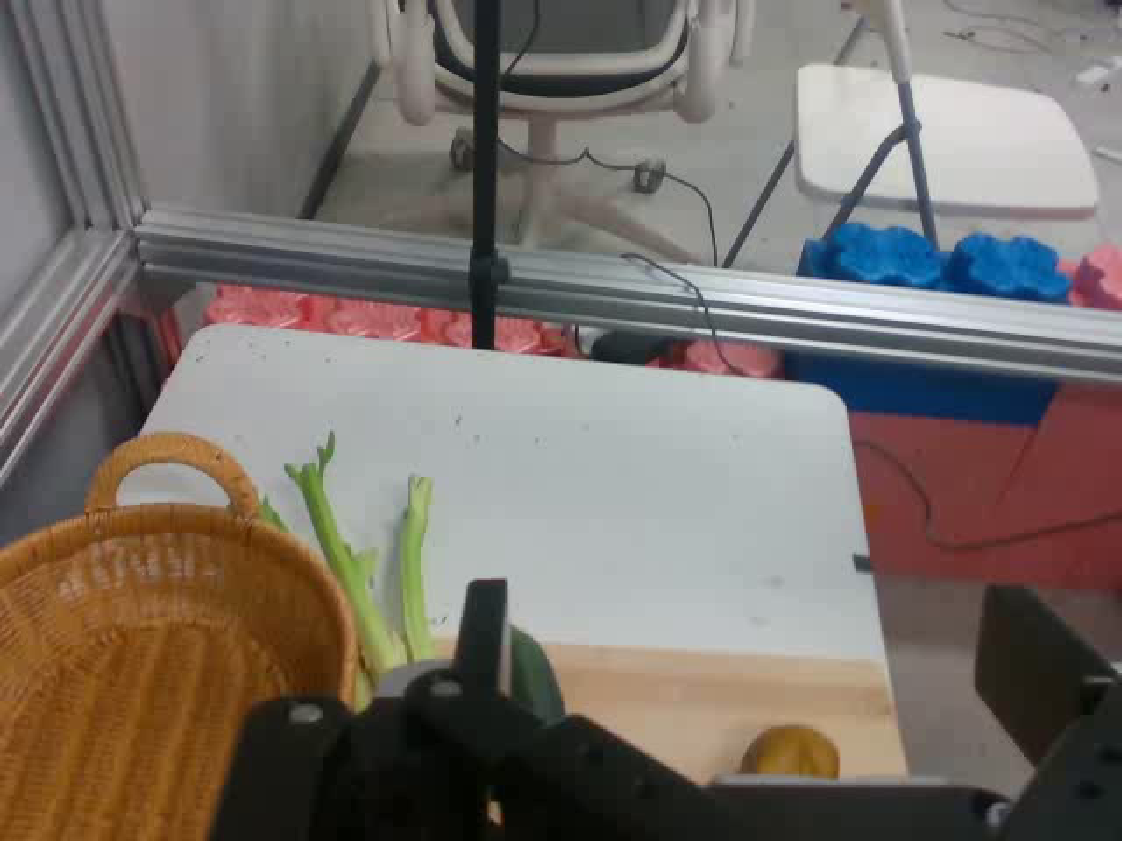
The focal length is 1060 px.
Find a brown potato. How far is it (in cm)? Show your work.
Pixel: (789, 756)
Edges: (747, 748), (838, 753)
Size in pixels = √((838 - 747)² + (753 - 748)²) = 91 px
Real size ≈ 5.1 cm
Depth = focal length · real size / size in pixels = 1060 · 5.1 / 91 = 59.4 cm
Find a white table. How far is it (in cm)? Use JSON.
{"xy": [667, 508], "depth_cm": 80.5}
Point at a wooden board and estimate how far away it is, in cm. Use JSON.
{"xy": [702, 692], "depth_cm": 69.6}
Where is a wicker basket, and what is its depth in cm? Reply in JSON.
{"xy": [148, 631], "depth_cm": 69.9}
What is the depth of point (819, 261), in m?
1.530
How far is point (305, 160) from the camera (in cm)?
215.1
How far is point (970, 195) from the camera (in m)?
1.591
